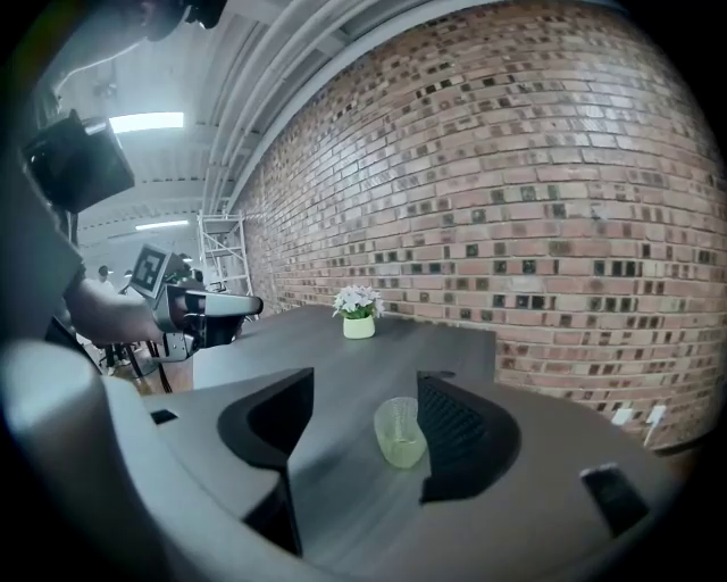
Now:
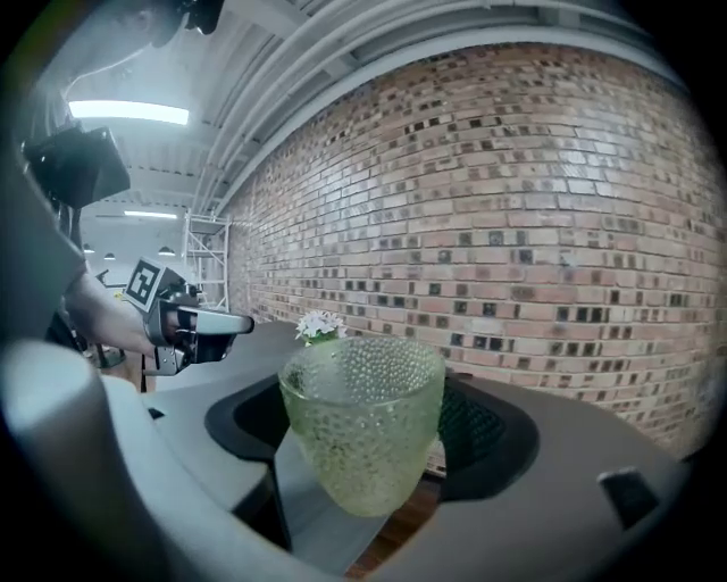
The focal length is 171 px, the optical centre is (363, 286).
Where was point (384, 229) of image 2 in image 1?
[410, 194]
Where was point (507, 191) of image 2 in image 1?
[532, 146]
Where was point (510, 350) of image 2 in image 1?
[552, 308]
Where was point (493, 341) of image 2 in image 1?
[535, 299]
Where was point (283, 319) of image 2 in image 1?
[312, 303]
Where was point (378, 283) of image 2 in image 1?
[410, 251]
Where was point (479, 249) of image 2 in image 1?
[513, 205]
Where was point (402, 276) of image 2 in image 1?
[436, 241]
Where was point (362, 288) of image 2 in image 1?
[394, 258]
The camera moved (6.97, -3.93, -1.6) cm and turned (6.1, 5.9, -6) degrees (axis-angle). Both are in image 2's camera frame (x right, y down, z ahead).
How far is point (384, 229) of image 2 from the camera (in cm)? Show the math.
In image 1: (410, 194)
Lens distortion: too large to triangulate
Estimated depth: about 71.4 cm
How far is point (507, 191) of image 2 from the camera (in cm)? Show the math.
In image 1: (532, 146)
Lens distortion: too large to triangulate
Estimated depth: about 43.8 cm
